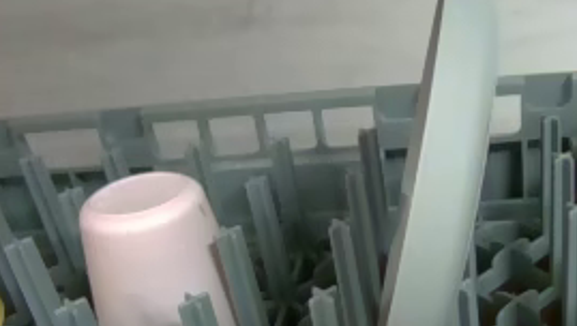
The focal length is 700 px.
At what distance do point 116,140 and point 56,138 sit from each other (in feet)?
0.163

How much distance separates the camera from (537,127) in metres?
0.439

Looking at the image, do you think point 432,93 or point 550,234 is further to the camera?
point 550,234

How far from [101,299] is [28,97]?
0.367m

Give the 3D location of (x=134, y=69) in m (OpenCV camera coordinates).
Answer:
(-0.126, -0.077, 0.632)

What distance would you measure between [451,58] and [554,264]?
214mm

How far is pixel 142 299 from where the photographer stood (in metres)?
0.328

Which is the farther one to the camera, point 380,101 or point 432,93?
point 380,101

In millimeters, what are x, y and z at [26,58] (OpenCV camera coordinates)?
(-214, -85, 645)

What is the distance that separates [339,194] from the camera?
1.577 feet

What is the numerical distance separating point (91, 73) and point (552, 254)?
422 millimetres

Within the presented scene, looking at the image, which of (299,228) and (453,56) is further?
(299,228)

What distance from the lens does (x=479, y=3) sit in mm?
226

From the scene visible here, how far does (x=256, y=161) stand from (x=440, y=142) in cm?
28.3

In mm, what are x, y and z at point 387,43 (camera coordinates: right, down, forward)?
(83, -98, 585)

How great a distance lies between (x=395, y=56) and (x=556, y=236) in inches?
10.15

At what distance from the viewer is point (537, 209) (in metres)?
0.441

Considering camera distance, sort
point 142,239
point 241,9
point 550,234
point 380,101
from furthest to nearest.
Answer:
1. point 241,9
2. point 380,101
3. point 550,234
4. point 142,239

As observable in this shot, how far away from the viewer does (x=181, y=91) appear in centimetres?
63.4

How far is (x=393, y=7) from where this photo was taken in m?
0.571

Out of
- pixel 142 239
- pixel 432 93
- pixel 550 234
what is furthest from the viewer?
pixel 550 234

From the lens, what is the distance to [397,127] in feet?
1.485

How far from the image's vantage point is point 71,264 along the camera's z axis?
492mm
